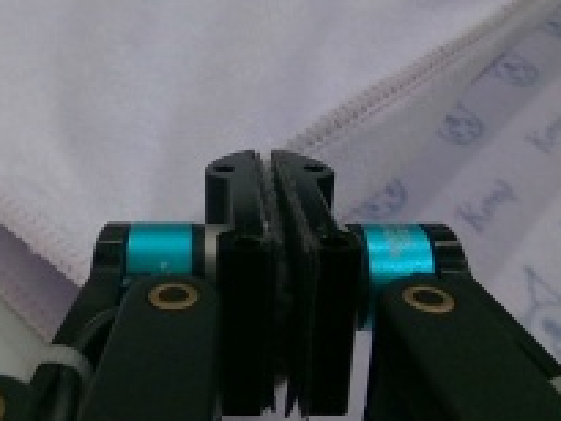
Can you tell me which is farther away, point [291, 296] or point [529, 258]? Point [529, 258].
Compared with point [373, 105], is point [94, 329] closer to the camera? Answer yes or no. Yes.
Tell which is farther away: point [94, 323] or point [417, 1]. Point [417, 1].
What is the distance between the camera and point [362, 214]? Give it in m. ~0.179 m.
How much distance lies between point [94, 323] and point [362, 214], point to point? Give it in m. ~0.117 m.
What distance is there between point [291, 296] and point [529, 258]? Give it in m. ~0.122 m.
